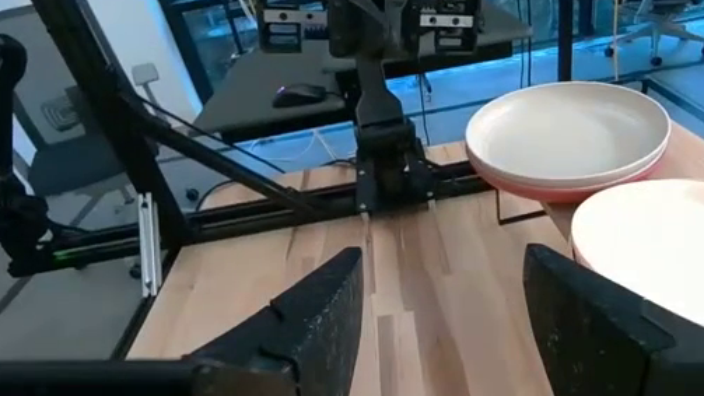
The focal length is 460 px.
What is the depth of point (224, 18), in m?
3.224
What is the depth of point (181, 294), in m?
0.643
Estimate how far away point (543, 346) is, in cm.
9.3
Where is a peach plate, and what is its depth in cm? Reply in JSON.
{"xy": [571, 135], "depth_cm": 48.9}
